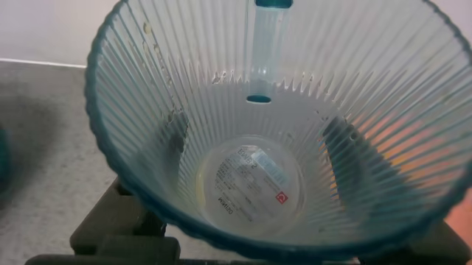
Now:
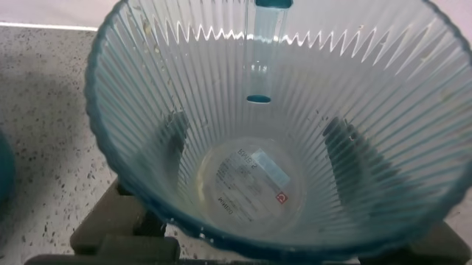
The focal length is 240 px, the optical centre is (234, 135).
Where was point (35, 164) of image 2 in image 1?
[24, 159]
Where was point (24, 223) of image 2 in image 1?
[17, 195]
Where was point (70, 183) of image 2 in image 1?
[49, 171]
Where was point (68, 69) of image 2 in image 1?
[48, 95]
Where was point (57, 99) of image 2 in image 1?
[40, 116]
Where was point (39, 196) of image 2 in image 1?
[27, 179]
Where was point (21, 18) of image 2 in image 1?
[10, 57]
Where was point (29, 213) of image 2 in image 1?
[20, 189]
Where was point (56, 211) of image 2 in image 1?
[39, 188]
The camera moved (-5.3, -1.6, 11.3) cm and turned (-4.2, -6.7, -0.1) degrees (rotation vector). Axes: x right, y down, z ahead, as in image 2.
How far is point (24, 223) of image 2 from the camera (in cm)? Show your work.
Match in image 1: (17, 195)
Lens distortion: small
Without the rotation = (17, 195) rotated by (4.2, 6.7, 0.1) degrees = (66, 172)
Parallax in y = 172 − 223 = -51 px
Pixels from centre = 172 − 135 = 37 px
Depth = (focal length × move down − pixels from centre × move ahead) ÷ parallax = (240 × (-1.6) − 37 × 11.3) ÷ (-51) = (-384 − 418.1) ÷ (-51) = -802.1 ÷ (-51) = 15.7 cm
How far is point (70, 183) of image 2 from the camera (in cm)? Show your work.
Match in image 1: (49, 171)
Lens distortion: small
Without the rotation = (49, 171) rotated by (4.2, 6.7, 0.1) degrees = (91, 151)
Parallax in y = 151 − 183 = -32 px
Pixels from centre = 151 − 135 = 16 px
Depth = (focal length × move down − pixels from centre × move ahead) ÷ parallax = (240 × (-1.6) − 16 × 11.3) ÷ (-32) = (-384 − 180.8) ÷ (-32) = -564.8 ÷ (-32) = 17.6 cm
